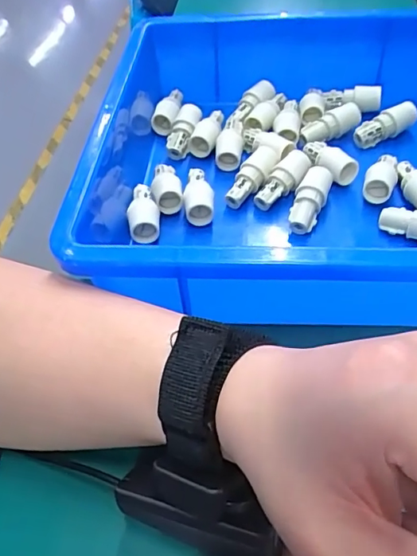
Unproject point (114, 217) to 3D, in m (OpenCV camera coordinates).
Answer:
(-0.067, -0.043, 0.351)

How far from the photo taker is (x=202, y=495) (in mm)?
188

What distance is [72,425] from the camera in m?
0.215

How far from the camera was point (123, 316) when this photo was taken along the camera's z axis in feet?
0.731

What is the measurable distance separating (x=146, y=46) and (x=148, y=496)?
0.414 m

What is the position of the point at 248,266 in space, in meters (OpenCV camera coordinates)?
(0.020, -0.006, 0.237)

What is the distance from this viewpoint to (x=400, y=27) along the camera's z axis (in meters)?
0.412

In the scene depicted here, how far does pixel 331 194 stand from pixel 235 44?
0.583ft

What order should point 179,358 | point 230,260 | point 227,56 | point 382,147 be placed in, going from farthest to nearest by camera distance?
point 227,56 > point 382,147 > point 230,260 > point 179,358

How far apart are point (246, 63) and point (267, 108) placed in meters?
0.082

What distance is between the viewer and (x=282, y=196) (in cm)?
37.1

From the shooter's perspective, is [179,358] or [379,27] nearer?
[179,358]

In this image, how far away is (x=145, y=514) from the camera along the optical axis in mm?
203

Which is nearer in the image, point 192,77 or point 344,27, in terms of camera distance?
point 344,27

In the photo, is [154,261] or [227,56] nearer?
[154,261]

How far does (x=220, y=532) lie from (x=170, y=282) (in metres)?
0.119

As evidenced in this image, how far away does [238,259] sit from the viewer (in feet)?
0.778

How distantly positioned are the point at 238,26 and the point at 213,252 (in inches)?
10.74

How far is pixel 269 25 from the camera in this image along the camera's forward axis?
0.424 meters

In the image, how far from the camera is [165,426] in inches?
7.42

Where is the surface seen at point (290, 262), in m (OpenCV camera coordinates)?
(0.040, -0.007, 0.234)

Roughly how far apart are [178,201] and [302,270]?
0.154 m

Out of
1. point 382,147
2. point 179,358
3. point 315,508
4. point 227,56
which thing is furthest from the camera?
point 227,56
